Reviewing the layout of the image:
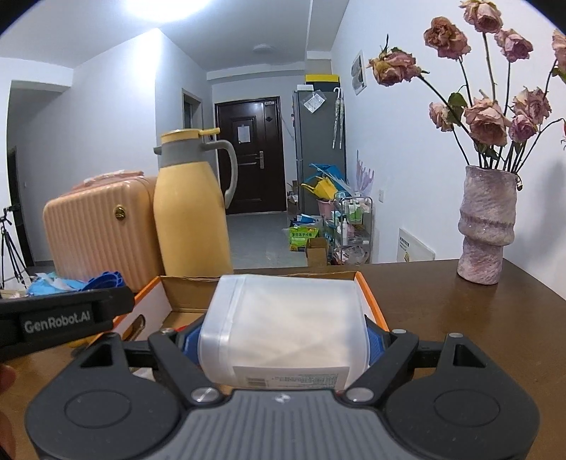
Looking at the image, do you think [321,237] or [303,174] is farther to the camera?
[303,174]

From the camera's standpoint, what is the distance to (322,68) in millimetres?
2924

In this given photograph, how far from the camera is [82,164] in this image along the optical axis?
2343mm

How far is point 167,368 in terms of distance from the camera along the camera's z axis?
6.5 cm

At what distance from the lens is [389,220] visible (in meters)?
1.621

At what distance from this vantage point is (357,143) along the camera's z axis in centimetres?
222.1

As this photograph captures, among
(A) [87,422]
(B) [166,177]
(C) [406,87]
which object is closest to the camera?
(A) [87,422]

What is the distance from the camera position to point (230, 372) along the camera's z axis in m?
0.102

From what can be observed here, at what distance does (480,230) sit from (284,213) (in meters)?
4.234

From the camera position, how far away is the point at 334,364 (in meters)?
0.102

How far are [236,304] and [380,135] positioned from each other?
186.4 cm

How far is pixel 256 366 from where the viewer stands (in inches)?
3.97

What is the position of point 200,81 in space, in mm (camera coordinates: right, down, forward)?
(-1356, -2823, 3440)

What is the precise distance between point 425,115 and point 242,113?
3.917 meters

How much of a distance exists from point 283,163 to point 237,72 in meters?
1.878

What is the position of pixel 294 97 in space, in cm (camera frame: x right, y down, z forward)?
(12.3, -178.2, 259.0)

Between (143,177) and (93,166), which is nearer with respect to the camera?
(143,177)

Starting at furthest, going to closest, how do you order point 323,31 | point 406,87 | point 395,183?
point 323,31 → point 395,183 → point 406,87

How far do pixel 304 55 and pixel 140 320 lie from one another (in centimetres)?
436.9

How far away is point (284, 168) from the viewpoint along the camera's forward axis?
14.451 feet

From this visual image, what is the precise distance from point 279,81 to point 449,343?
192.12 inches

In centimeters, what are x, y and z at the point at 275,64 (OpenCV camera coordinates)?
(-14.4, -322.0, 358.2)

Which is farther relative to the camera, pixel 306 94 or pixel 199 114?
pixel 199 114
